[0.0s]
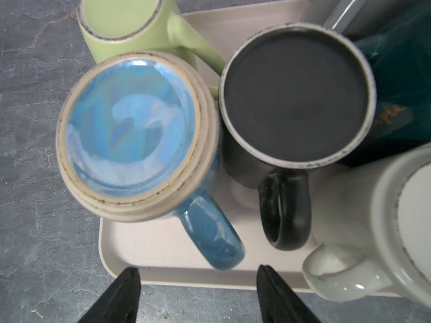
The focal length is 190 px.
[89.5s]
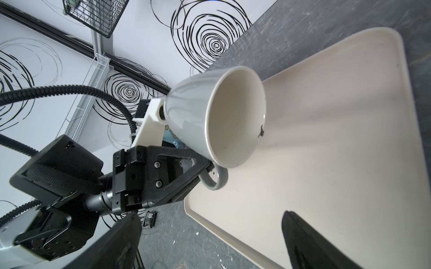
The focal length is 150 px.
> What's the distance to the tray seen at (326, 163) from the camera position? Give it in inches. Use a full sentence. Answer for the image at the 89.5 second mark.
From the lens, the tray seen at (326, 163) is about 6.7 in away.
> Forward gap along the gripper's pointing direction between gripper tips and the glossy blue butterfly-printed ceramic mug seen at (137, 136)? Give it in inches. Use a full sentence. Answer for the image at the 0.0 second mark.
Looking down the gripper's axis, the fingertips are behind the glossy blue butterfly-printed ceramic mug seen at (137, 136) by 0.8 in.
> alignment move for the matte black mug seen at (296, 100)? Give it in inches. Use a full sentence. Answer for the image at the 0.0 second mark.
In its own frame, the gripper should go toward the matte black mug seen at (296, 100) by 2.0 in right and 2.8 in up.
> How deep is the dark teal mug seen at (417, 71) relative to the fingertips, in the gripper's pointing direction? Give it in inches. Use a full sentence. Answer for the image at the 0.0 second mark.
Counting only the direction the gripper points, the dark teal mug seen at (417, 71) is ahead of the jaw tips by 1.7 in.
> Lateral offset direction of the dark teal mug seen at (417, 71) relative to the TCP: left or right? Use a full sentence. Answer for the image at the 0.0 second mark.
Horizontally, the dark teal mug seen at (417, 71) is offset from the gripper to the right.
